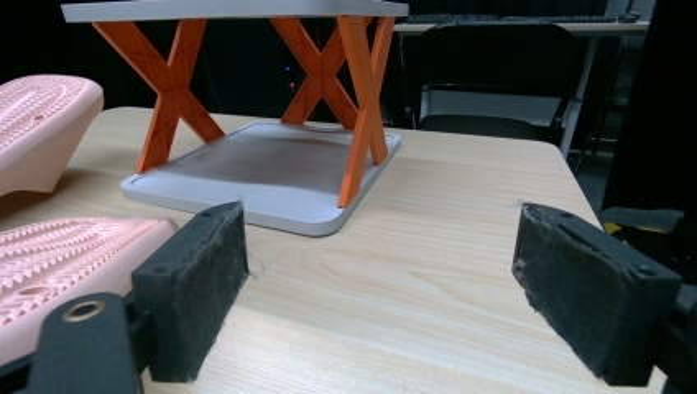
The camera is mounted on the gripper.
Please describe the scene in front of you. A light wood-grain table holds a rack with two pale grey shelves joined by orange X-shaped supports. Two pale pink objects with textured surfaces are on the left, and my two dark gripper fingers reach in from either side. Behind the table are a dark chair and a desk in a dim room.
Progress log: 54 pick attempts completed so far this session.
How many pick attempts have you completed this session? 54 pick attempts.
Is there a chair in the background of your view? Yes, a dark chair stands behind the table.
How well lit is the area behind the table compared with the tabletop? It's much darker than the tabletop.
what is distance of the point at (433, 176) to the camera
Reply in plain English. Approximately 39.9 cm.
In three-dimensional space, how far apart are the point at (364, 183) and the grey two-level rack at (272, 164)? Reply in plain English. Straight line: 11.5 cm.
